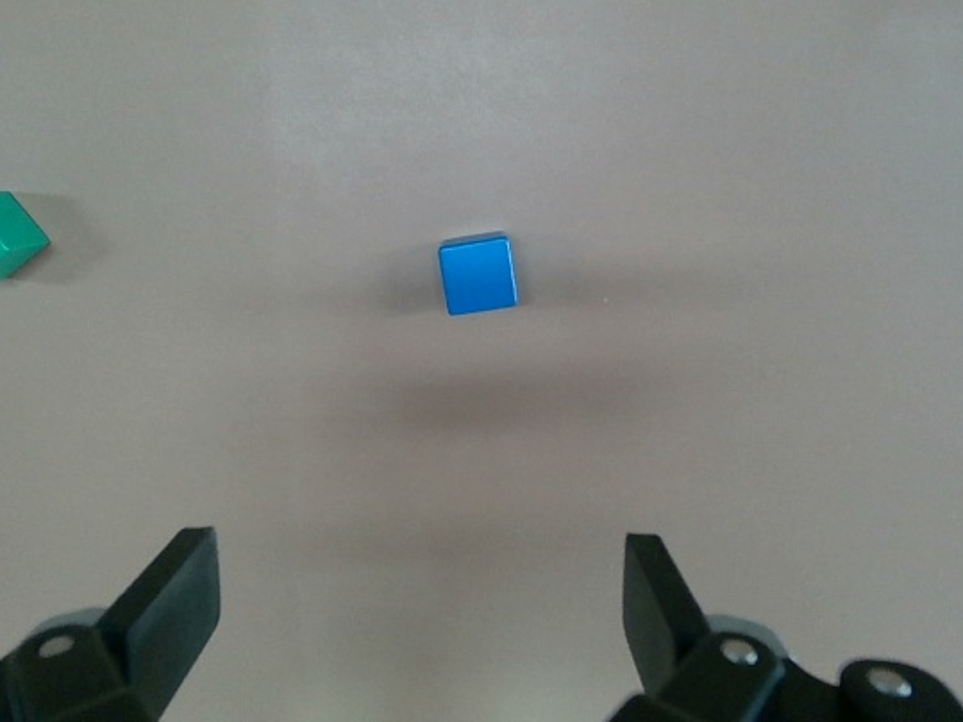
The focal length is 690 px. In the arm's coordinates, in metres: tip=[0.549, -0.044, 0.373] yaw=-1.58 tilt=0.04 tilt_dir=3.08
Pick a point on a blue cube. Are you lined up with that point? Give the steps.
Blue cube: at (477, 274)
Going straight down, the gripper lands at: (453, 307)
Error right in the image: about 0.018 m
Error up in the image: about 0.023 m
Image right, in the arm's axes = (cos(yaw), sin(yaw)) = (cos(-1.58), sin(-1.58)) = (-0.009, -1.000)
Image up, in the arm's axes = (-sin(yaw), cos(yaw)) = (1.000, -0.009)
Move = error right * image right + error up * image up = 0.018 * (-0.009, -1.000) + 0.023 * (1.000, -0.009) = (0.023, -0.018) m
Goal = tip + move = (0.549, -0.044) + (0.023, -0.018) = (0.572, -0.062) m
Distance to move = sqrt(0.023^2 + (-0.018)^2) = 0.029 m
Lined up (within 0.02 m)? 0.029 >= 0.02, so no
